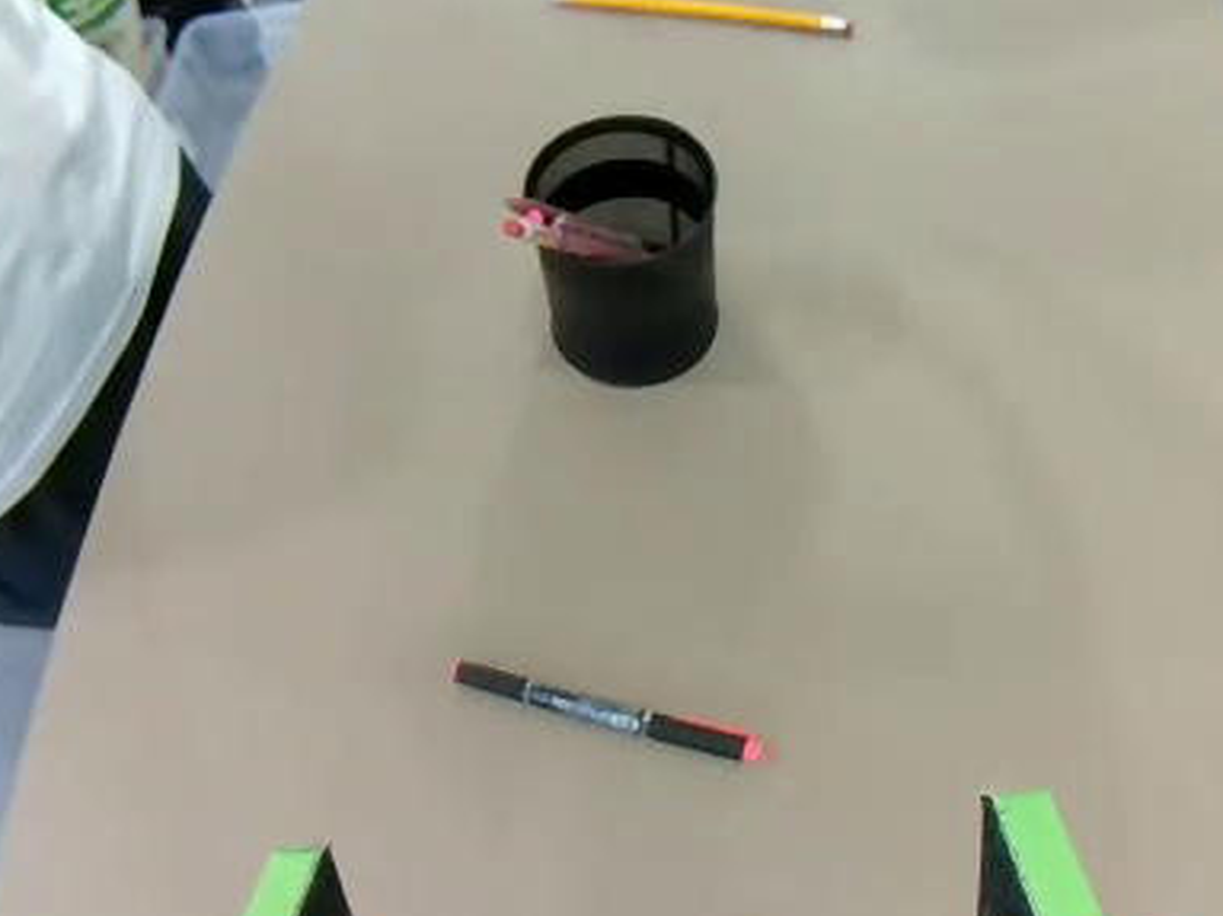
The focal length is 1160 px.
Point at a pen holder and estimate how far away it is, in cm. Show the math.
Pixel: (630, 320)
Opposite edges: (618, 119), (624, 384)
Span in the image = √((624 − 618)² + (384 − 119)²) = 265 px
Physical span ≈ 12.3 cm
Distance from the camera = focal length × physical span ÷ span in the image = 1160 × 12.3 ÷ 265 = 53.8 cm
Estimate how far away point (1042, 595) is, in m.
0.498
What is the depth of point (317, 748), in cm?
48.9
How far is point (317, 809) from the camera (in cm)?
47.9
